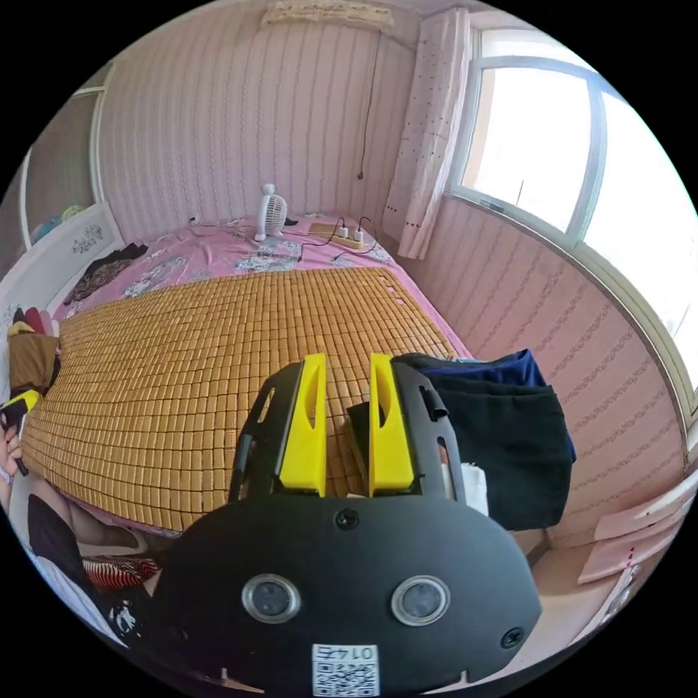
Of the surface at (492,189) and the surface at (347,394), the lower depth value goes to the surface at (347,394).
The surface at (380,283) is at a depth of 85.2cm.
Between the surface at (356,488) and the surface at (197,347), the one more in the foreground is the surface at (356,488).
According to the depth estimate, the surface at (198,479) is 28.7cm from the camera.
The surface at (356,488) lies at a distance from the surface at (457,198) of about 167.0cm.
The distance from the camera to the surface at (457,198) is 112.1cm.
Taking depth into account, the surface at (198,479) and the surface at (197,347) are 36.8cm apart.
